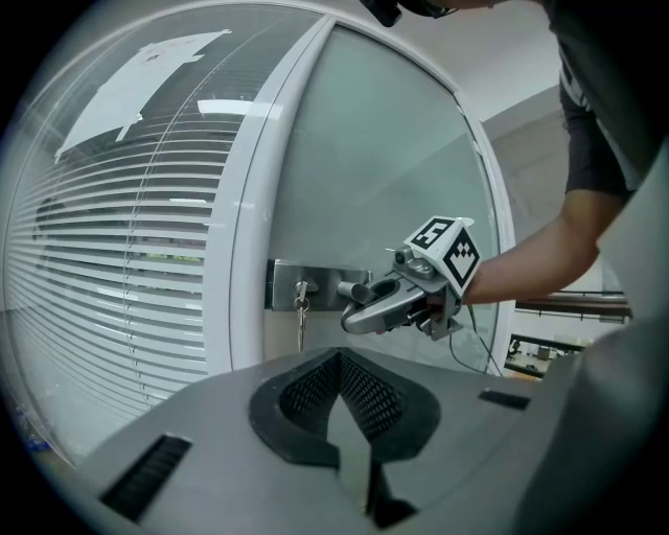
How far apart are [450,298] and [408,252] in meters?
0.081

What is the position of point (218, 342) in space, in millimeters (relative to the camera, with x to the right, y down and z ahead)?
(-141, 91, 154)

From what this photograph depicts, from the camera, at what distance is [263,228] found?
0.583 feet

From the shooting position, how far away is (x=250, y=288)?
167 millimetres

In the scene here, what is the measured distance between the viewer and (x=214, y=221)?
0.511ft

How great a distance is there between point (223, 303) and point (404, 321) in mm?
217

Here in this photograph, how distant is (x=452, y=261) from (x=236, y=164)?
28.3cm

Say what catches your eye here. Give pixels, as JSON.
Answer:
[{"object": "shiny metal plate", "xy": [314, 285]}, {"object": "key", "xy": [300, 313]}]

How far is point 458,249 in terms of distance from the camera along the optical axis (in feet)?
0.496

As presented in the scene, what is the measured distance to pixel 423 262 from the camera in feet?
0.596

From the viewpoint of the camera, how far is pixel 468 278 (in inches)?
6.20

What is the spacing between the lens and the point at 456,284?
0.155m

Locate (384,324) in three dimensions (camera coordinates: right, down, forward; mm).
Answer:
(58, 69, 178)

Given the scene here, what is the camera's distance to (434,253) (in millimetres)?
155
